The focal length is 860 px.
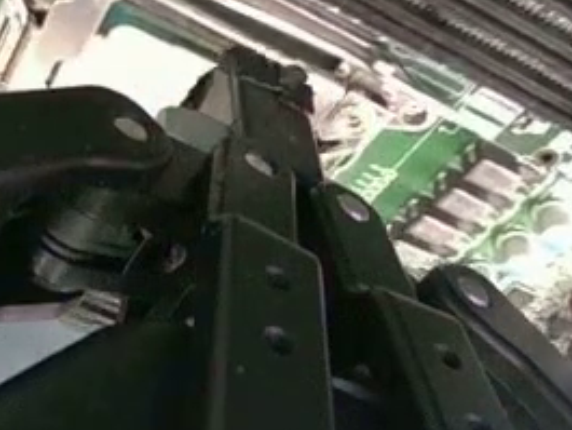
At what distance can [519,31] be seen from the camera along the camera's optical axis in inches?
6.58

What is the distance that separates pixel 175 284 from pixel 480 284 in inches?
1.82

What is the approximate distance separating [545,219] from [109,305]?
12.1 centimetres

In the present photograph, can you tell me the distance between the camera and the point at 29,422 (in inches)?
2.72

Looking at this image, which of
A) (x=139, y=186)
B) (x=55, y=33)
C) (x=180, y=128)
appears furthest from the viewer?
(x=55, y=33)

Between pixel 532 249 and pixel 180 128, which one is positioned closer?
pixel 180 128

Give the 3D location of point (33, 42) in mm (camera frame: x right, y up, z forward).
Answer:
(-52, 35, 170)

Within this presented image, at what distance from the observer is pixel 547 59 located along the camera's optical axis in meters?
0.171

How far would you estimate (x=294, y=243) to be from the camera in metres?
0.108

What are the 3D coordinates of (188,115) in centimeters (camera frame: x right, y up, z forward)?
(-1.5, 1.6, 13.2)

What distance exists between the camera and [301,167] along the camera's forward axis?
135mm

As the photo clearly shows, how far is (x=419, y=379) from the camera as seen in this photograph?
0.090 metres

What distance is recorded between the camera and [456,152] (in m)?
0.195

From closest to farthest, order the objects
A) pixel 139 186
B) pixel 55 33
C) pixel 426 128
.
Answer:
pixel 139 186, pixel 55 33, pixel 426 128

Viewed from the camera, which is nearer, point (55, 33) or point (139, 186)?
point (139, 186)

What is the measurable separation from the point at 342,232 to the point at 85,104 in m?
0.039

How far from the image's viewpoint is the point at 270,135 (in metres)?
0.139

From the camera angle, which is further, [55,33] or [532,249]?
[532,249]

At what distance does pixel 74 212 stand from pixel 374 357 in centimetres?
3.9

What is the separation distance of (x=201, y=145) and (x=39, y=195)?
32 millimetres

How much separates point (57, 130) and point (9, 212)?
1.2cm

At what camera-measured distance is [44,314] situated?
10.5 centimetres

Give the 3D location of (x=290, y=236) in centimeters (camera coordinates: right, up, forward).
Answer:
(0.0, -0.3, 10.8)
